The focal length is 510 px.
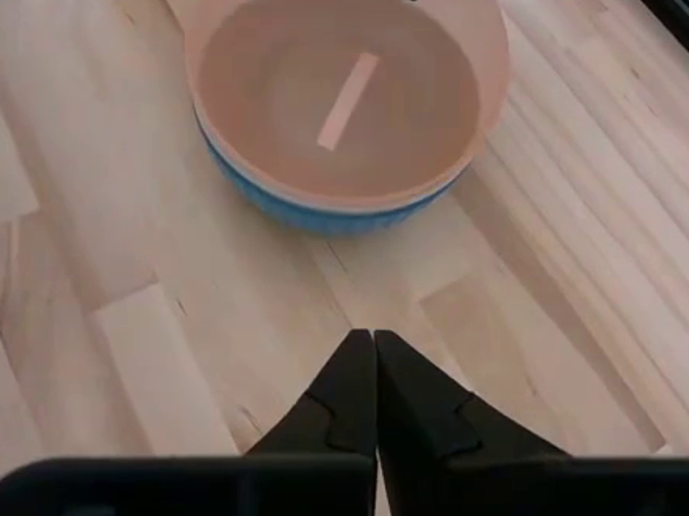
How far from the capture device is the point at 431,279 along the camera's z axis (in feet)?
1.11

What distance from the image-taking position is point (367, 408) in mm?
71

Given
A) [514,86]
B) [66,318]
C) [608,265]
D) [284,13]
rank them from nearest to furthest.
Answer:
[66,318] → [284,13] → [608,265] → [514,86]

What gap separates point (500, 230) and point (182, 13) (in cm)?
29.2

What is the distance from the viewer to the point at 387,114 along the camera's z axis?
336mm

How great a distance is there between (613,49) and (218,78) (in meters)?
0.35

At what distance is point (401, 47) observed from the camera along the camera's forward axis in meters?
0.34

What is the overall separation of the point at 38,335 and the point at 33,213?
0.08 m

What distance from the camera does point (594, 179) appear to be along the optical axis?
1.285ft

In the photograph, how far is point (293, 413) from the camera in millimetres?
69

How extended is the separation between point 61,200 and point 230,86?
131 millimetres

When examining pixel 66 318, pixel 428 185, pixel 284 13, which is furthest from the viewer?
pixel 284 13

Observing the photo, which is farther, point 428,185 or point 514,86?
point 514,86

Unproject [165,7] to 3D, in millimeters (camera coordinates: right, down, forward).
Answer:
(-140, -196, 391)

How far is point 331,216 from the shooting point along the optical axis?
0.27 meters

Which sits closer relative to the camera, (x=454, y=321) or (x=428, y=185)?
(x=428, y=185)

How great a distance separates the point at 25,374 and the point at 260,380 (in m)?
0.13

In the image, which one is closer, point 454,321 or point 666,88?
point 454,321

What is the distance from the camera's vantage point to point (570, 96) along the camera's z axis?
42.1 cm

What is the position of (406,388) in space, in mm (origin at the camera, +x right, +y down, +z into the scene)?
(9, 20, 78)

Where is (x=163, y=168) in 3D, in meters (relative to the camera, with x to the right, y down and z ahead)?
(-0.122, -0.060, 0.339)

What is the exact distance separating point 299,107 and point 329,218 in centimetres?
11.0

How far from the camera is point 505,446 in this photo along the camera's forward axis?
0.06 metres
